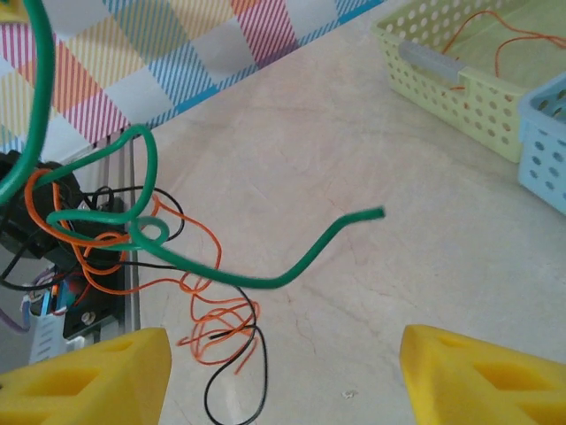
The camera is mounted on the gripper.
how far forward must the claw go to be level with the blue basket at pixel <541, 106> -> Approximately 0.19 m
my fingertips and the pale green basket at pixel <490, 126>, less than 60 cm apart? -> Yes
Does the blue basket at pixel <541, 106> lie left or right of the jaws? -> Right
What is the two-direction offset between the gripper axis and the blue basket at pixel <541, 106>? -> Right 0.18 m and up 0.03 m
